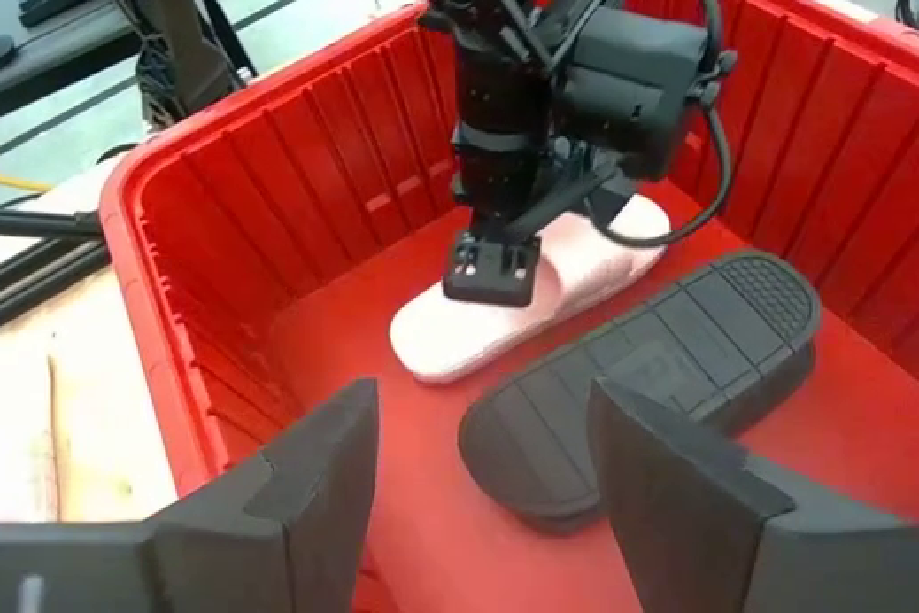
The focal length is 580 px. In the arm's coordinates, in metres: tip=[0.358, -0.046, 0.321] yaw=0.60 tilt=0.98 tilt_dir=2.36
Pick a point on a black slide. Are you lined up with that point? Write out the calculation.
Black slide: pixel (654, 358)
Spot straight below the gripper: (588, 598)
Gap right in the image ≈ 0.061 m
Gap up in the image ≈ 0.119 m
Image right, in the arm's axes = (cos(yaw), sin(yaw)) = (cos(0.60), sin(0.60)) = (0.825, 0.565)
Image up, in the arm's axes = (-sin(yaw), cos(yaw)) = (-0.565, 0.825)
Move = gap right × image right + gap up × image up = 0.061 × (0.825, 0.565) + 0.119 × (-0.565, 0.825) = (-0.017, 0.133) m
Target = tip + move = (0.358, -0.046) + (-0.017, 0.133) = (0.341, 0.087) m
Distance to move = √((-0.017)² + 0.133²) = 0.134 m
Lined up (within 0.02 m)? 0.134 ≥ 0.02, so no
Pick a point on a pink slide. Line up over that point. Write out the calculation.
Pink slide: pixel (477, 341)
Spot straight below the gripper: (588, 598)
Gap right in the image ≈ -0.060 m
Gap up in the image ≈ 0.182 m
Image right, in the arm's axes = (cos(yaw), sin(yaw)) = (cos(0.60), sin(0.60)) = (0.825, 0.565)
Image up, in the arm's axes = (-sin(yaw), cos(yaw)) = (-0.565, 0.825)
Move = gap right × image right + gap up × image up = -0.060 × (0.825, 0.565) + 0.182 × (-0.565, 0.825) = (-0.152, 0.116) m
Target = tip + move = (0.358, -0.046) + (-0.152, 0.116) = (0.206, 0.070) m
Distance to move = √((-0.152)² + 0.116²) = 0.191 m
Lined up before moving (within 0.02 m)? 0.191 ≥ 0.02, so no
